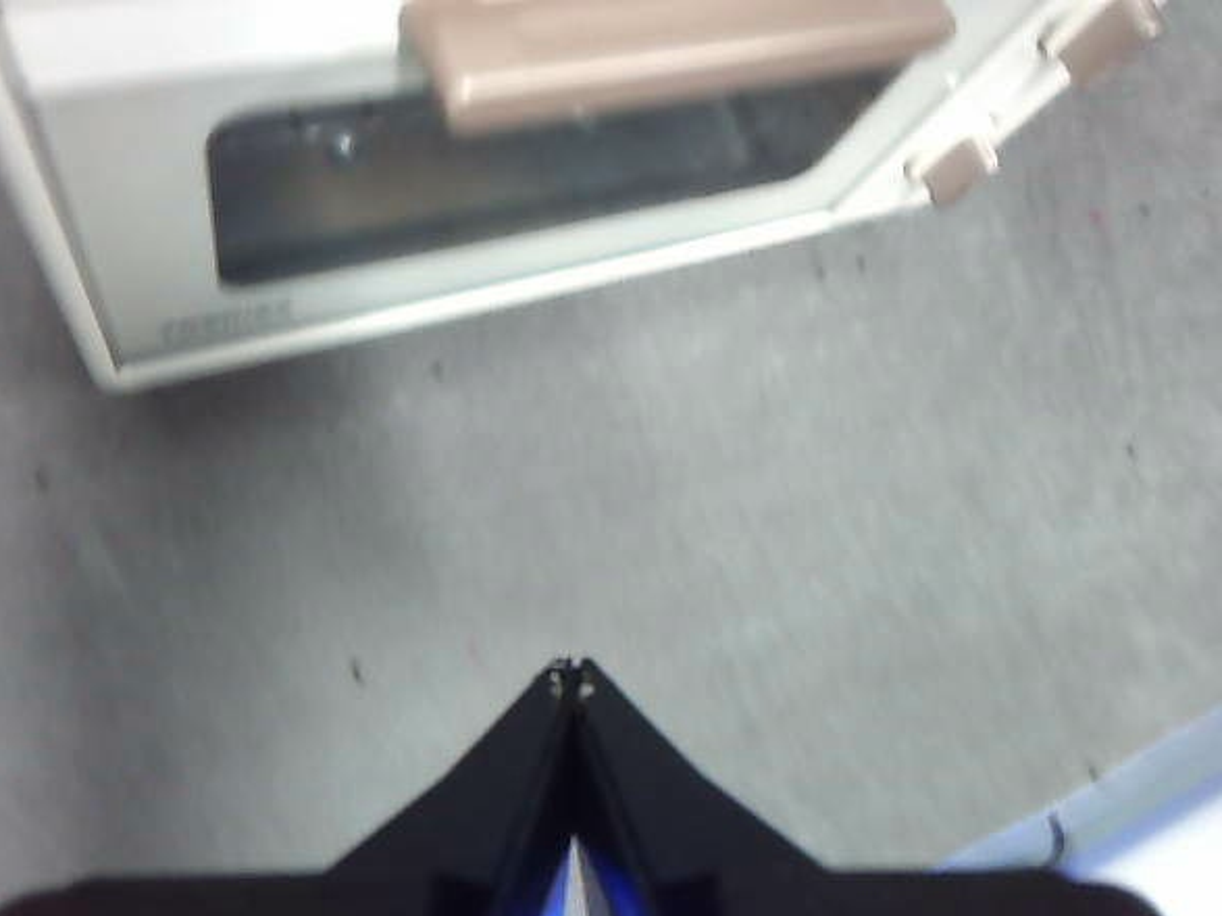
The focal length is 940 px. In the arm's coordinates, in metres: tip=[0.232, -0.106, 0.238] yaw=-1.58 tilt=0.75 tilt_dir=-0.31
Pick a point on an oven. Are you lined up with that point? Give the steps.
Oven: at (140, 44)
Where the gripper would land, going straight down: (402, 803)
Offset right in the image ~ -0.076 m
Offset up in the image ~ 0.130 m
Image right, in the arm's axes = (cos(yaw), sin(yaw)) = (cos(-1.58), sin(-1.58)) = (-0.009, -1.000)
Image up, in the arm's axes = (-sin(yaw), cos(yaw)) = (1.000, -0.009)
Move = offset right * image right + offset up * image up = -0.076 * (-0.009, -1.000) + 0.130 * (1.000, -0.009) = (0.131, 0.075) m
Target = tip + move = (0.232, -0.106) + (0.131, 0.075) = (0.363, -0.031) m
Distance to move = sqrt(0.131**2 + 0.075**2) = 0.151 m
Lined up (within 0.02 m)? 0.151 >= 0.02, so no
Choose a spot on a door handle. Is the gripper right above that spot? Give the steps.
Door handle: at (671, 53)
Where the gripper would land, going straight down: (402, 803)
Offset right in the image ~ 0.030 m
Offset up in the image ~ 0.148 m
Image right, in the arm's axes = (cos(yaw), sin(yaw)) = (cos(-1.58), sin(-1.58)) = (-0.009, -1.000)
Image up, in the arm's axes = (-sin(yaw), cos(yaw)) = (1.000, -0.009)
Move = offset right * image right + offset up * image up = 0.030 * (-0.009, -1.000) + 0.148 * (1.000, -0.009) = (0.148, -0.031) m
Target = tip + move = (0.232, -0.106) + (0.148, -0.031) = (0.380, -0.137) m
Distance to move = sqrt(0.148**2 + (-0.031)**2) = 0.151 m
Lined up (within 0.02 m)? 0.151 >= 0.02, so no
